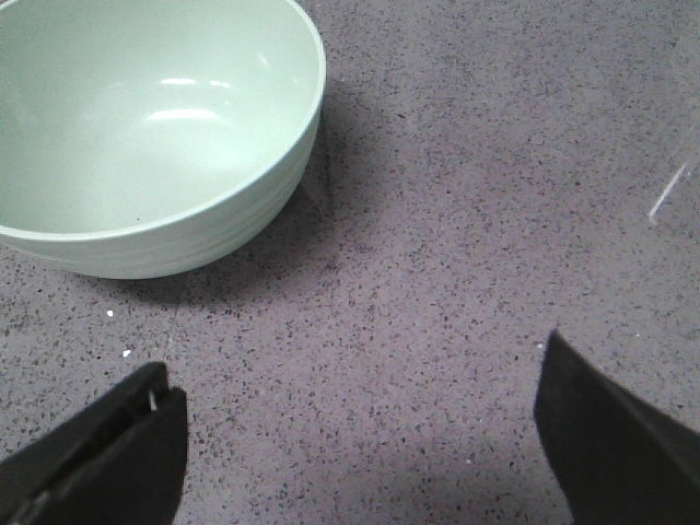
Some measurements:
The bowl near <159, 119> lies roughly 11.5 inches from the fingertips.
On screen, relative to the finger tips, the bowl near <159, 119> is higher.
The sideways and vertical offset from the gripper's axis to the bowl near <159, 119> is 5.0 inches left and 1.0 inches up.
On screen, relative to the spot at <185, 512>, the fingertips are higher.
